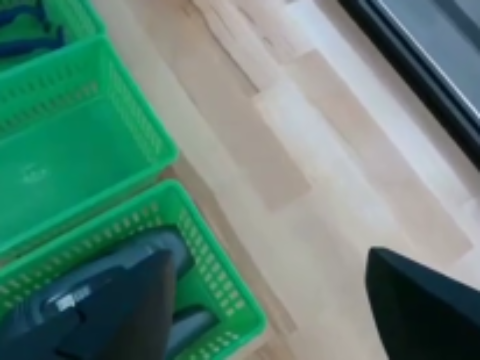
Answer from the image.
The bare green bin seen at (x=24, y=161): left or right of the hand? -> Relative to the gripper, the bare green bin seen at (x=24, y=161) is on the left.
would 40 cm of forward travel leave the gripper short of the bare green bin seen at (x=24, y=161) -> no
